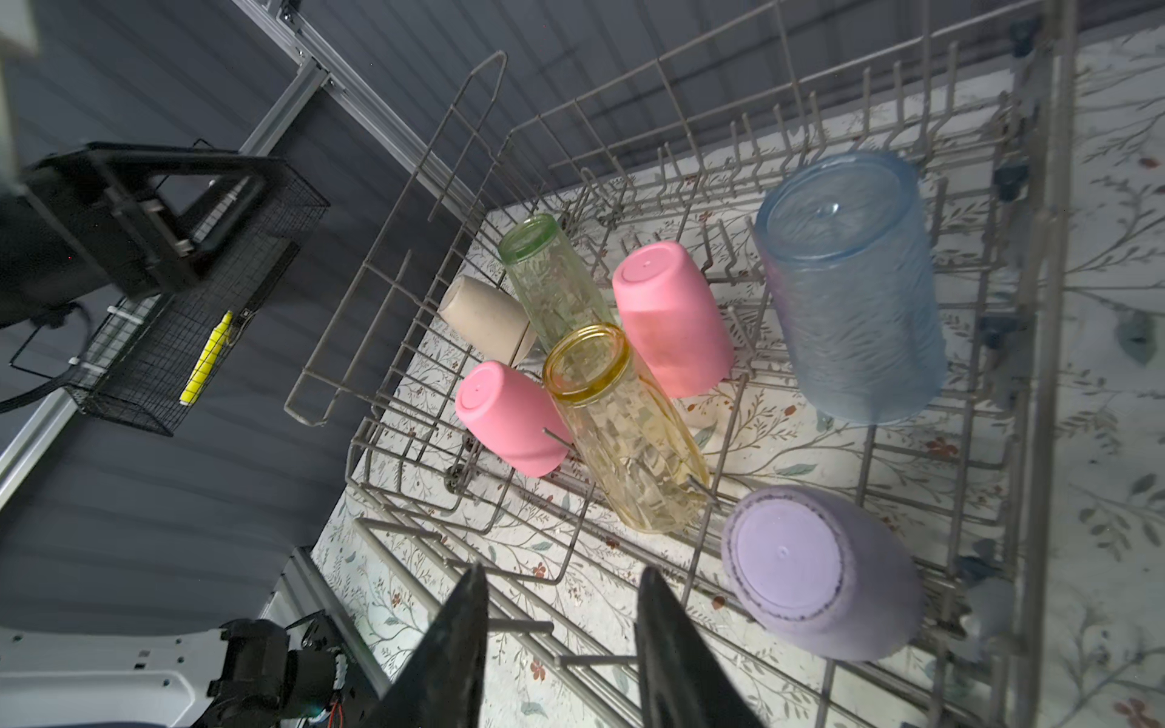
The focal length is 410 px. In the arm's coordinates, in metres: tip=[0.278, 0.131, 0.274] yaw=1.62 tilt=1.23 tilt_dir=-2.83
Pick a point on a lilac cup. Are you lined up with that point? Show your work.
Lilac cup: at (823, 574)
Where the gripper would land if lowered vertically: (796, 658)
Offset right in the picture: about 0.044 m
Offset up in the picture: about 0.016 m
Picture right, in the arm's axes = (cos(yaw), sin(yaw)) = (cos(1.62), sin(1.62)) = (-0.049, 0.999)
Picture up, in the arm's axes = (-sin(yaw), cos(yaw)) = (-0.999, -0.049)
Move = offset right * picture right + offset up * picture up = 0.044 * (-0.049, 0.999) + 0.016 * (-0.999, -0.049) = (-0.018, 0.043) m
Target = tip + move = (0.278, 0.131) + (-0.018, 0.043) = (0.260, 0.174) m
Length of the move = sqrt((-0.018)^2 + 0.043^2) = 0.047 m
Lined up (within 0.02 m)? 0.047 >= 0.02, so no
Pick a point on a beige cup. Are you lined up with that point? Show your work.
Beige cup: at (479, 309)
Where the gripper would land if lowered vertically: (796, 658)
Offset right in the picture: about -0.209 m
Offset up in the picture: about 0.311 m
Picture right, in the arm's axes = (cos(yaw), sin(yaw)) = (cos(1.62), sin(1.62)) = (-0.049, 0.999)
Picture up, in the arm's axes = (-sin(yaw), cos(yaw)) = (-0.999, -0.049)
Move = offset right * picture right + offset up * picture up = -0.209 * (-0.049, 0.999) + 0.311 * (-0.999, -0.049) = (-0.300, -0.224) m
Target = tip + move = (0.278, 0.131) + (-0.300, -0.224) = (-0.022, -0.093) m
Length of the move = sqrt((-0.300)^2 + (-0.224)^2) = 0.374 m
Lined up (within 0.02 m)? 0.374 >= 0.02, so no
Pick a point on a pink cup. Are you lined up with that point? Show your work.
Pink cup: at (507, 411)
Where the gripper would land if lowered vertically: (796, 658)
Offset right in the picture: about -0.154 m
Offset up in the picture: about 0.167 m
Picture right, in the arm's axes = (cos(yaw), sin(yaw)) = (cos(1.62), sin(1.62)) = (-0.049, 0.999)
Picture up, in the arm's axes = (-sin(yaw), cos(yaw)) = (-0.999, -0.049)
Move = offset right * picture right + offset up * picture up = -0.154 * (-0.049, 0.999) + 0.167 * (-0.999, -0.049) = (-0.159, -0.162) m
Target = tip + move = (0.278, 0.131) + (-0.159, -0.162) = (0.119, -0.031) m
Length of the move = sqrt((-0.159)^2 + (-0.162)^2) = 0.227 m
Lined up (within 0.02 m)? 0.227 >= 0.02, so no
